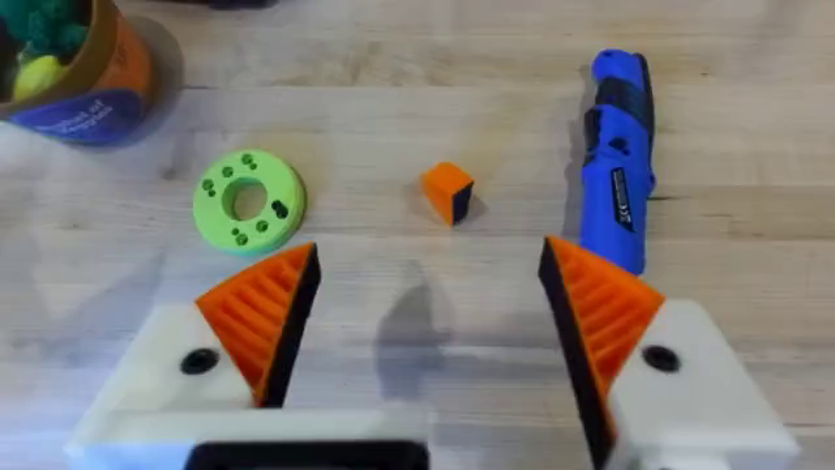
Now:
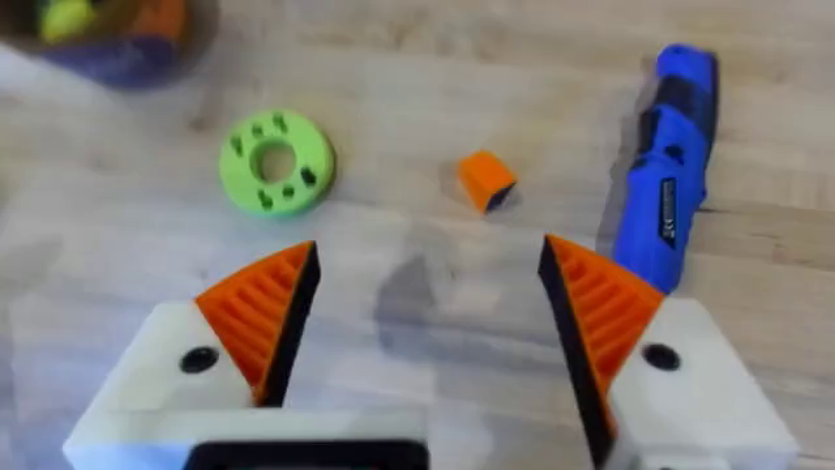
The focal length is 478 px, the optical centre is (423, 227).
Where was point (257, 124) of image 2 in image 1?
[227, 166]
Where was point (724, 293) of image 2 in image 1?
[690, 273]
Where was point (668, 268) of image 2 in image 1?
[631, 253]
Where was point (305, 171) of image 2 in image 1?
[277, 204]
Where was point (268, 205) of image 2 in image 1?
[242, 242]
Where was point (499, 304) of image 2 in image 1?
[477, 311]
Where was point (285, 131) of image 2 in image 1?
[254, 169]
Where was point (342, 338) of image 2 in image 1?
[327, 364]
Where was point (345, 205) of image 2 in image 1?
[317, 234]
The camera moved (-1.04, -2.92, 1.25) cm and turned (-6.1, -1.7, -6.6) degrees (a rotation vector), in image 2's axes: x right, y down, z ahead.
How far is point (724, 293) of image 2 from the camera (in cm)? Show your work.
In image 1: (690, 273)
Lens distortion: small
Corrected for the turn = (690, 273) rotated by (6.1, 1.7, 6.6) degrees = (702, 254)
Parallax in y = 254 - 293 = -39 px
Pixels from centre = 254 - 227 = 27 px
Depth = (focal length * move down - pixels from centre * move ahead) / parallax = (478 * (-2.92) - 27 * 1.25) / (-39) = (-1395.76 - 33.75) / (-39) = -1429.51 / (-39) = 36.7 cm
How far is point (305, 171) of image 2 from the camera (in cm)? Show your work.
In image 1: (277, 204)
Lens distortion: small
Corrected for the turn = (277, 204) rotated by (6.1, 1.7, 6.6) degrees = (297, 137)
Parallax in y = 137 - 171 = -34 px
Pixels from centre = 137 - 227 = -90 px
Depth = (focal length * move down - pixels from centre * move ahead) / parallax = (478 * (-2.92) - (-90) * 1.25) / (-34) = (-1395.76 - (-112.5)) / (-34) = -1283.26 / (-34) = 37.7 cm
